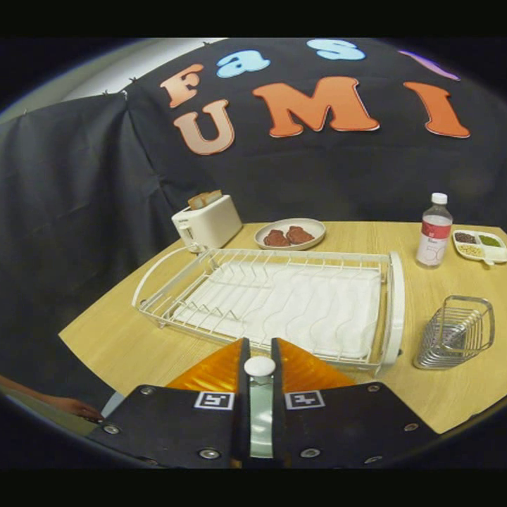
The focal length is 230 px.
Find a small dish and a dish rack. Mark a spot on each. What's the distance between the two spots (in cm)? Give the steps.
Small dish: pixel (314, 227), depth ≈ 62.7 cm
Dish rack: pixel (314, 298), depth ≈ 39.2 cm
Gap across the image ≈ 19.5 cm
Depth gap = 62.7 - 39.2 = 23.5 cm
Straight-line distance = √(gap across the image² + depth gap²) = √(19.5² + 23.5²) = 30.5 cm
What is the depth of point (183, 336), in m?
0.389
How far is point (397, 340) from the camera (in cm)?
16.9
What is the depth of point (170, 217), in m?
0.984
